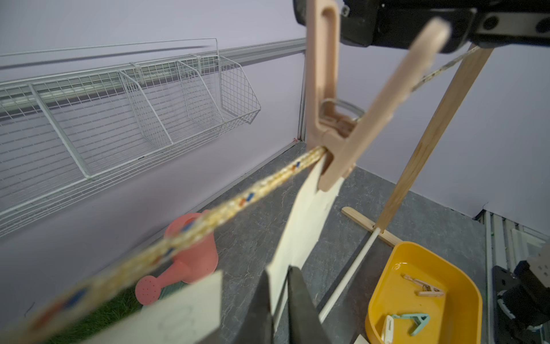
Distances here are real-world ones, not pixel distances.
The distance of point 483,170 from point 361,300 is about 545 millimeters.
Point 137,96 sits 409 millimeters from the camera.
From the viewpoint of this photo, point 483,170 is 593 millimeters away.
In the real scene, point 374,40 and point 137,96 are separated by 466 millimeters, point to point.
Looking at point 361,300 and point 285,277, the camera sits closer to point 285,277.
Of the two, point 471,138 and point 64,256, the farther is point 471,138.
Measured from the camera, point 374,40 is 116 millimeters away.
